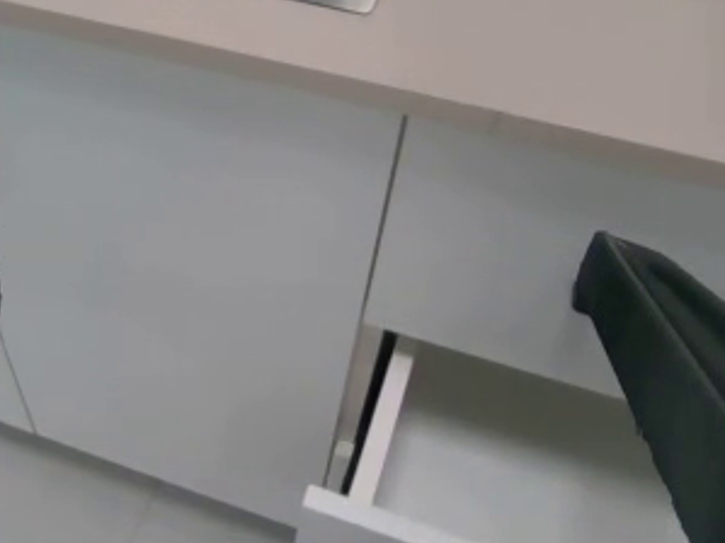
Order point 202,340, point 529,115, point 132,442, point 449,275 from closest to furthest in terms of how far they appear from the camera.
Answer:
point 529,115 < point 449,275 < point 202,340 < point 132,442

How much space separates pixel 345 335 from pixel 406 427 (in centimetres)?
16.3

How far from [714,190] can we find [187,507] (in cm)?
77.8

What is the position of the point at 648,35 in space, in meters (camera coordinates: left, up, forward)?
(-0.181, 0.153, 0.549)

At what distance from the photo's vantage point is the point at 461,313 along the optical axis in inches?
23.84

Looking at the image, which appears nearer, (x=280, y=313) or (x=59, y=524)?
(x=280, y=313)

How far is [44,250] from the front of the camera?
2.177 feet

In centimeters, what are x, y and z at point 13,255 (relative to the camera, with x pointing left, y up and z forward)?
(32.1, 1.5, 68.1)

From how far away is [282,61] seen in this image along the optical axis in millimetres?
462

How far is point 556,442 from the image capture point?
0.797 meters

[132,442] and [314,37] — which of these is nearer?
[314,37]

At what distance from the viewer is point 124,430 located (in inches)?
34.38

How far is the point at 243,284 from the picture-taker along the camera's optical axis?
638mm

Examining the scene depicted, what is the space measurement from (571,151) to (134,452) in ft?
2.143

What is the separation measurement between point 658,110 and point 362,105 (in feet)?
0.555

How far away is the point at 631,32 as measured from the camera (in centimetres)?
54.6

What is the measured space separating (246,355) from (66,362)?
0.223m

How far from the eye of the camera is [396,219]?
550 mm

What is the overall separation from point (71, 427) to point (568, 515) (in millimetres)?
561

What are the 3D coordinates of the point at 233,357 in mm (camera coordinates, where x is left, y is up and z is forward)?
(122, -79, 717)

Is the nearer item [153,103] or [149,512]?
[153,103]

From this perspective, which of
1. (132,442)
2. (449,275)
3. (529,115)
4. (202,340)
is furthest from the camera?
(132,442)

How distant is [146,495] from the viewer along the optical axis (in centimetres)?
101.7
